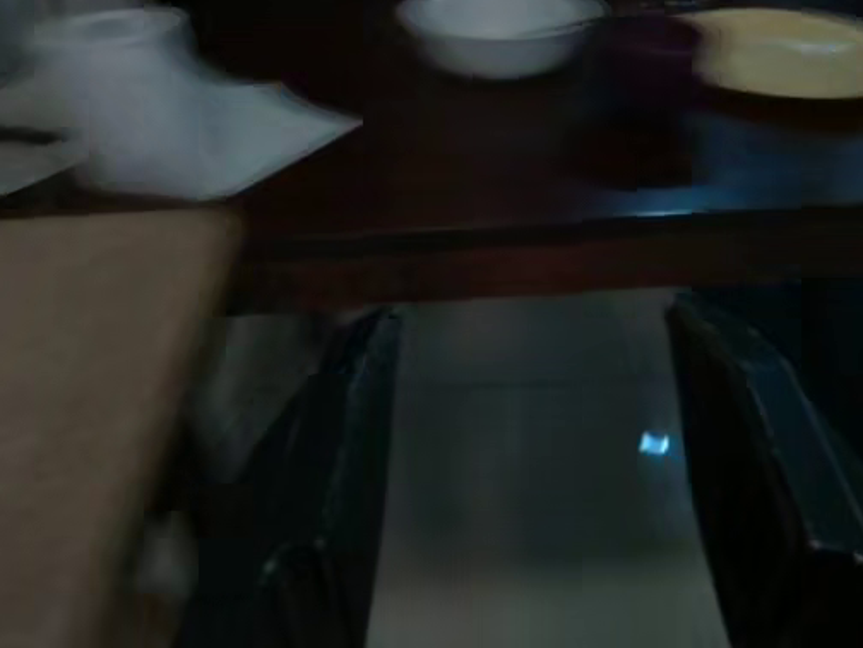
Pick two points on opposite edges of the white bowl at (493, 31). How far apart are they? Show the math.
Real size ≈ 14.9 cm
Edge pixels: (410, 31), (588, 31)
Apparent size = 588 − 410 = 178 px
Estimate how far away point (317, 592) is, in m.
0.068
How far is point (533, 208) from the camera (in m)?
0.437
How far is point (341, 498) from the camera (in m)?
0.071
